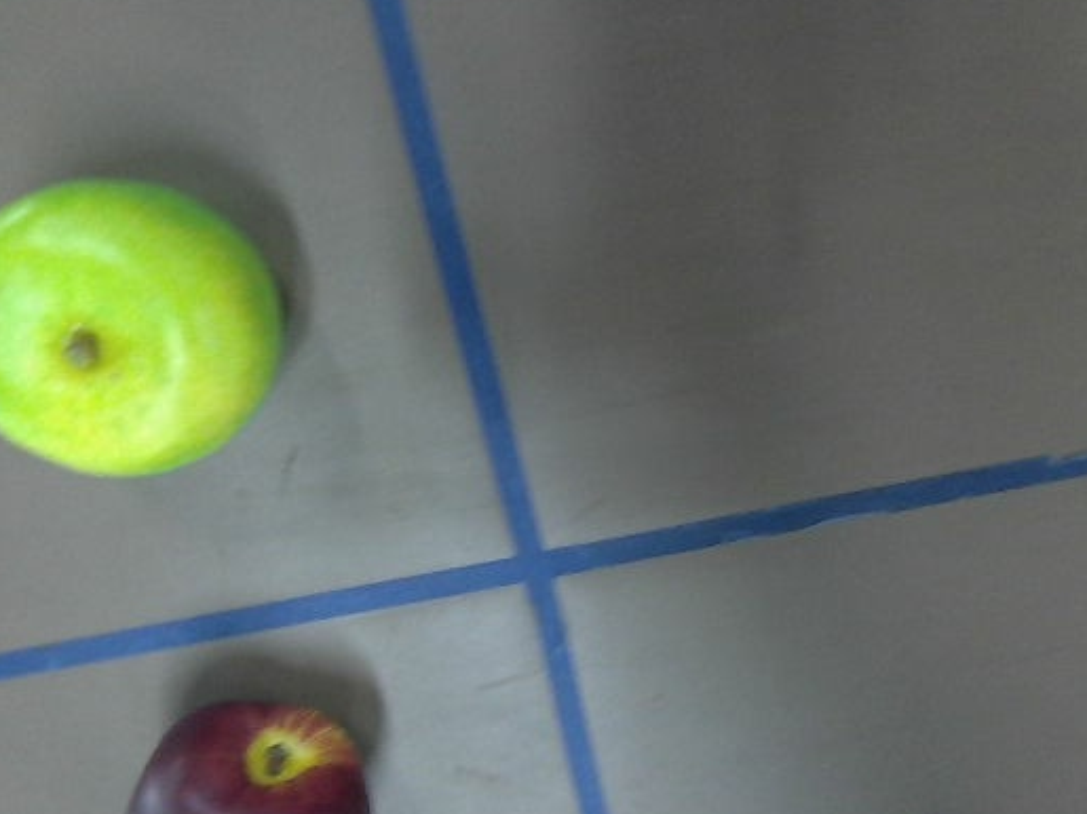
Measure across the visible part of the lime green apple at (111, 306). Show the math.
Physical span ≈ 7.6 cm
Endpoints: (111, 180), (111, 475)
Span in pixels = 475 - 180 = 295 px
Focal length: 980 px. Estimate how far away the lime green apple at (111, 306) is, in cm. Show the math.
Distance from the camera = focal length × physical span / span in pixels = 980 × 7.6 / 295 = 25.2 cm
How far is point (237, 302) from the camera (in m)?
0.25
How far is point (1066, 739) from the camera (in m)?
0.35
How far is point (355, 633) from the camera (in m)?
0.33
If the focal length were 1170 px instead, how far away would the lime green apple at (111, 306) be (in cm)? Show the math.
Distance from the camera = focal length × physical span / span in pixels = 1170 × 7.6 / 295 = 30.1 cm
